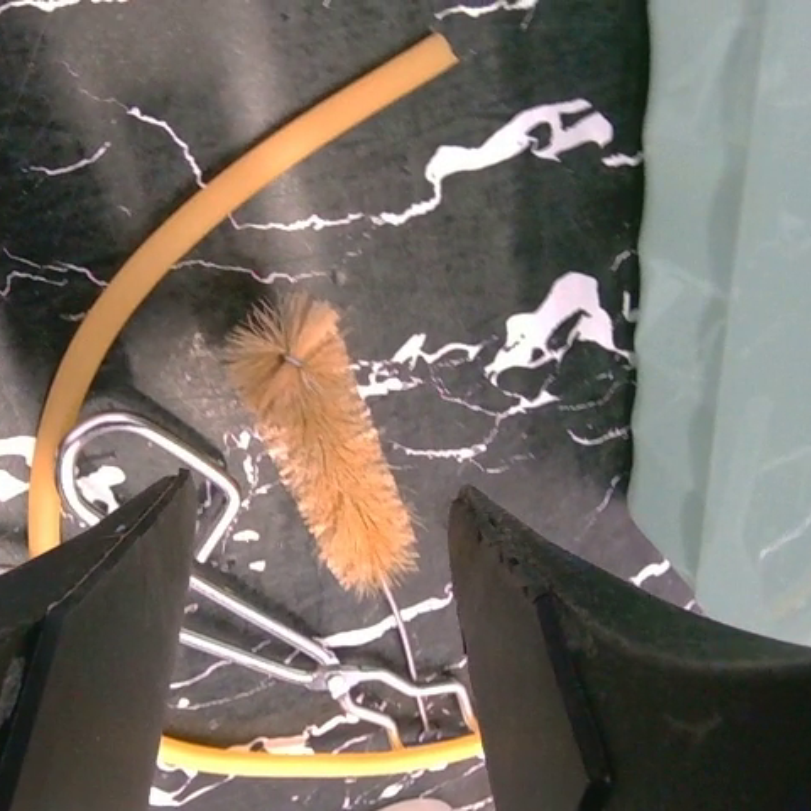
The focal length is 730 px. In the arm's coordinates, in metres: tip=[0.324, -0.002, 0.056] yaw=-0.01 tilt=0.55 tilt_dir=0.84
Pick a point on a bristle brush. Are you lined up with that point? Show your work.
Bristle brush: at (288, 355)
Spot straight below the gripper: (256, 415)
Error right in the picture: about 0.008 m
Error up in the picture: about 0.016 m
Picture right, in the arm's axes = (cos(yaw), sin(yaw)) = (cos(-0.01), sin(-0.01)) = (1.000, -0.010)
Picture up, in the arm's axes = (-sin(yaw), cos(yaw)) = (0.010, 1.000)
Move = error right * picture right + error up * picture up = 0.008 * (1.000, -0.010) + 0.016 * (0.010, 1.000) = (0.008, 0.016) m
Target = tip + move = (0.324, -0.002) + (0.008, 0.016) = (0.332, 0.014) m
Distance to move = sqrt(0.008^2 + 0.016^2) = 0.018 m
Lined up (within 0.02 m)? 0.018 < 0.02, so yes
